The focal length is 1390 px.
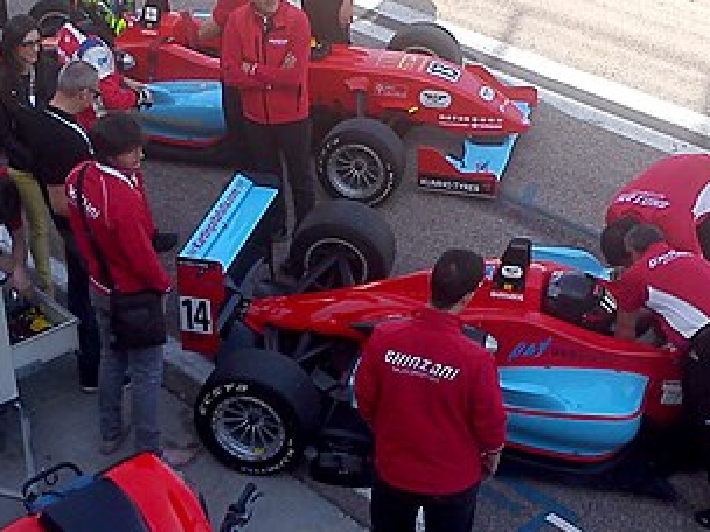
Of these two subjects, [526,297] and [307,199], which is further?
[307,199]

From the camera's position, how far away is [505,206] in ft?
28.4

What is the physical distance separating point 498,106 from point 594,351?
3.11 m

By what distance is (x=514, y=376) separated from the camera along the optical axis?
6113 mm

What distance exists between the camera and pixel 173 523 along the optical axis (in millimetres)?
4909

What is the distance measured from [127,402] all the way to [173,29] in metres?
3.29

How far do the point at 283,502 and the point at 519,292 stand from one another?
55.2 inches

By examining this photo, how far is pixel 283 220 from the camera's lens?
7845mm

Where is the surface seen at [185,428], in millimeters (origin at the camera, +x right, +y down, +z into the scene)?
(-815, 781, 6734)

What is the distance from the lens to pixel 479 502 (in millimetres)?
6199

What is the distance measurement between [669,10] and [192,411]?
6.48 meters

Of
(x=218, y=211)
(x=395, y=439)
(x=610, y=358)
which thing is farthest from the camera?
(x=218, y=211)

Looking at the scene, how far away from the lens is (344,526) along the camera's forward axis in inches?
239

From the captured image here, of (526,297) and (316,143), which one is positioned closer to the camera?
(526,297)

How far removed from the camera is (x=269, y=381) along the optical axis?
6040mm

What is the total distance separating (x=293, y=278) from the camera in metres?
7.21

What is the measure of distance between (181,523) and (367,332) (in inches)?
68.3

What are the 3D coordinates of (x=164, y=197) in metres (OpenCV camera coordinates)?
(-1.20, -0.43, 8.77)

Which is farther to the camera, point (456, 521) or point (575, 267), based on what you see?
point (575, 267)

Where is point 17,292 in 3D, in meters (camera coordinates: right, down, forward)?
(-1.65, 0.13, 6.85)

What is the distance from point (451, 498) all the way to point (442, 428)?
30 cm

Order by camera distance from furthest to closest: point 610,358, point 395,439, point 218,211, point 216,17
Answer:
point 216,17 → point 218,211 → point 610,358 → point 395,439

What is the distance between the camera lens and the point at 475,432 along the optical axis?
4.85 metres
